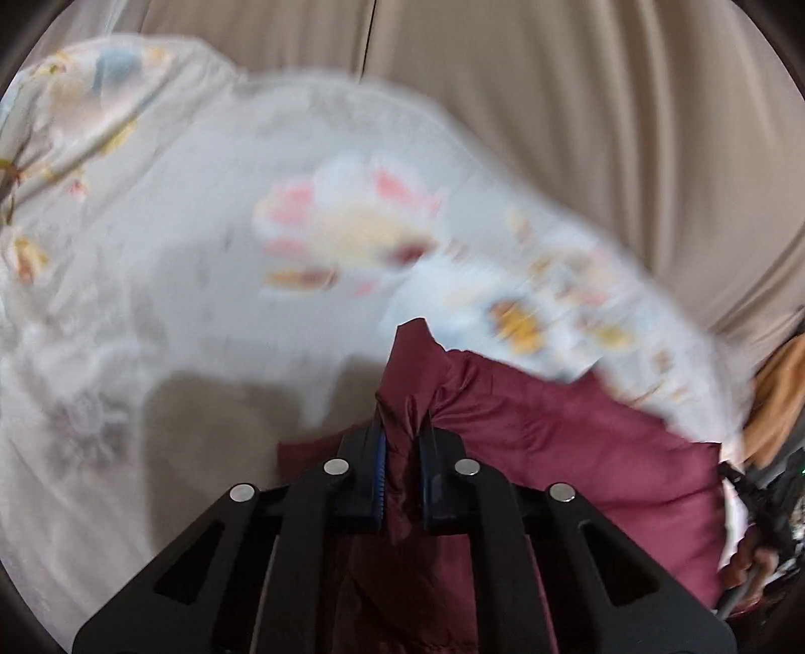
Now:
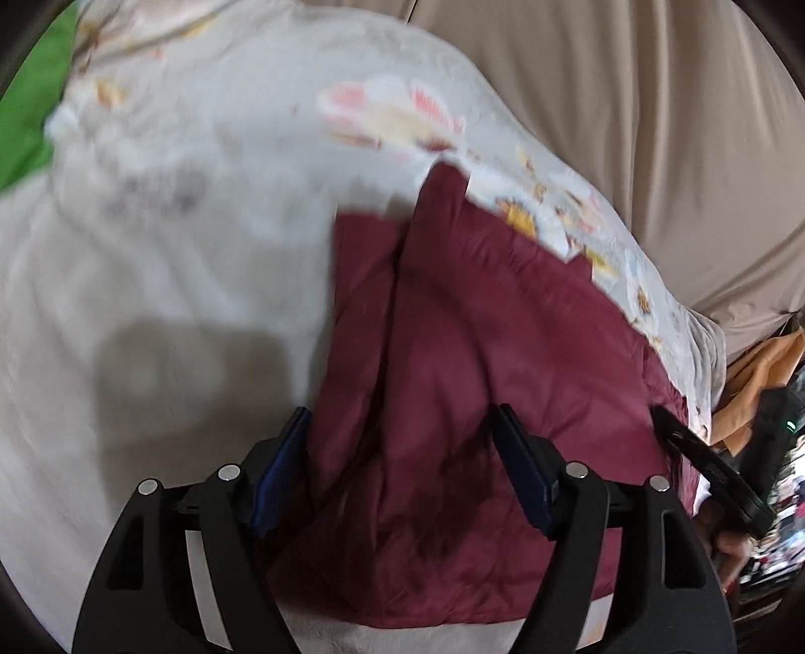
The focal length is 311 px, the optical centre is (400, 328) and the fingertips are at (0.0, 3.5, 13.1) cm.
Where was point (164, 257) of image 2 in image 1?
[117, 531]
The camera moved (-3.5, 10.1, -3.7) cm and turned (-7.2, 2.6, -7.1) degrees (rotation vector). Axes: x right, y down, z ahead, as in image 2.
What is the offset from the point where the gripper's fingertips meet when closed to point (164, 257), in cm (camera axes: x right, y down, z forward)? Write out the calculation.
Same point in image 1: (117, 531)
Lens distortion: too large to triangulate
Depth ≈ 11.8 cm
Right of the camera ≈ -11.7 cm
Down from the camera ≈ -3.5 cm
Offset = (right, down, depth) - fingertips = (-11.7, -3.5, 11.8) - (0.0, 3.5, 13.1) = (-11.7, -7.0, -1.3) cm
Would closing now pinch that exact spot? no
